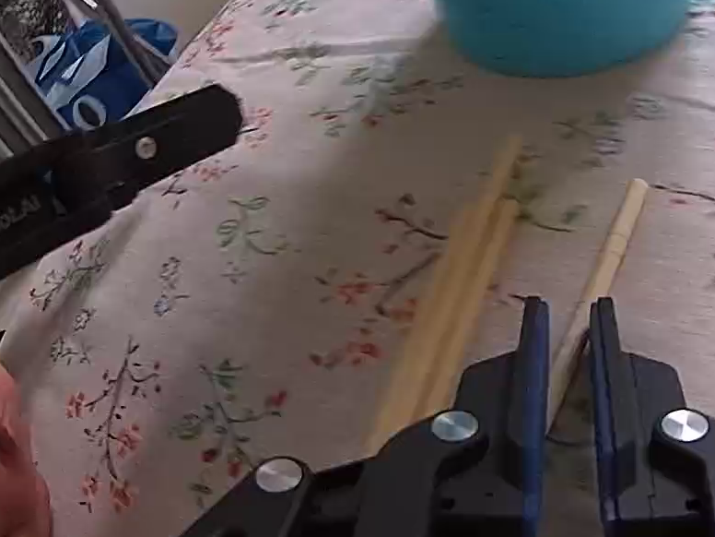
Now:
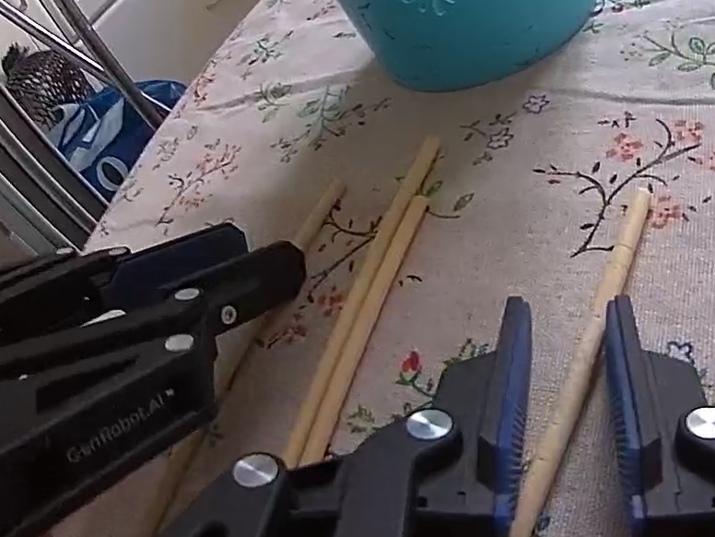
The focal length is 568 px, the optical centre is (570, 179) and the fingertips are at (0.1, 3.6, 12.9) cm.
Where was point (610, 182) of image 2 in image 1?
out of view
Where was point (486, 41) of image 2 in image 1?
[590, 29]
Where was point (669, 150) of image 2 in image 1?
out of view
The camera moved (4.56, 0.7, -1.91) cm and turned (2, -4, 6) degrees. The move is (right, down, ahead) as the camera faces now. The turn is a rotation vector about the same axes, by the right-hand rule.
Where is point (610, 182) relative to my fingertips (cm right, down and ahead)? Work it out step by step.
In image 1: out of view, so can't triangulate
Depth by eye: about 16.3 cm
Right of the camera = (x - centre x) * depth / focal length = (610 - 570) * 16.3 / 568 = 1.1 cm
Down from the camera = (y - centre y) * depth / focal length = (182 - 179) * 16.3 / 568 = 0.1 cm
From the fingertips = (right, down, depth) - fingertips = (1.1, 0.1, 16.3) - (0.1, 3.6, 12.9) = (1.0, -3.5, 3.4) cm
Between the fingers? no
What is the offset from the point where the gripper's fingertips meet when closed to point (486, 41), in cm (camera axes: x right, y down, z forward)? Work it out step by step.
In image 1: (590, 29)
Lens distortion: small
Without the rotation = (590, 29) rotated by (-2, 4, -6) degrees = (615, 46)
Disparity in x = 615 - 486 = 129 px
Pixels from centre = 615 - 570 = 45 px
Depth = (focal length * move right - pixels from centre * move ahead) / disparity = (568 * 4.56 - 45 * (-1.91)) / 129 = (2590.08 - (-85.95)) / 129 = 2676.03 / 129 = 20.7 cm
Right of the camera: about -3.2 cm
Down from the camera: about -5.2 cm
From the fingertips = (right, down, depth) - fingertips = (-3.2, -5.2, 20.7) - (0.1, 3.6, 12.9) = (-3.3, -8.8, 7.8) cm
Between the fingers? no
